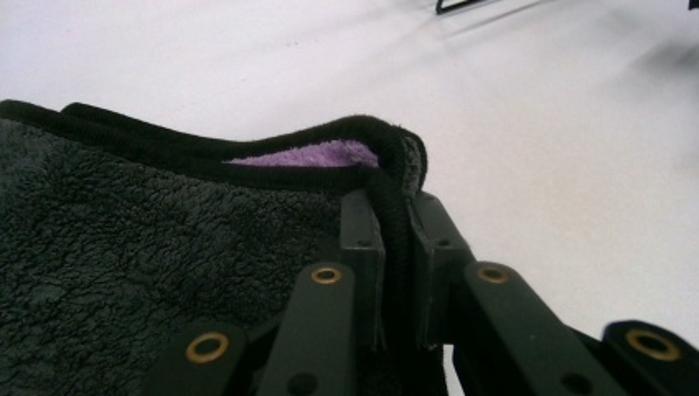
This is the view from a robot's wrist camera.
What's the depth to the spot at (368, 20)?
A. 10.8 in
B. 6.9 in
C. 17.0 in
A.
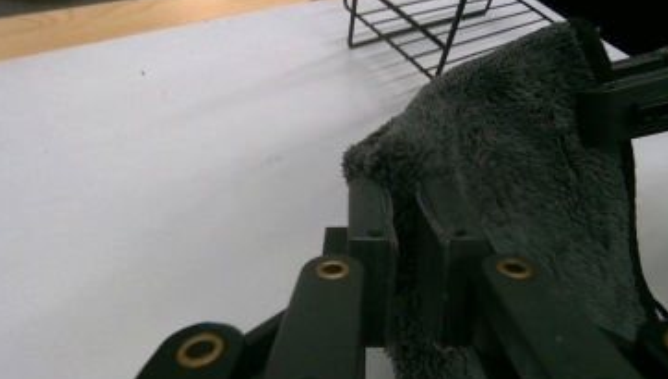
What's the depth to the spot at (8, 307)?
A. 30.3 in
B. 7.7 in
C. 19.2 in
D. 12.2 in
B.
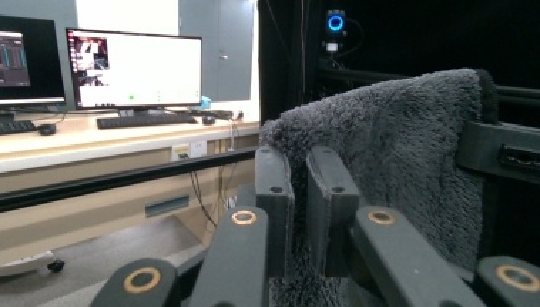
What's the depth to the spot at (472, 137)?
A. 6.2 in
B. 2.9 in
A.
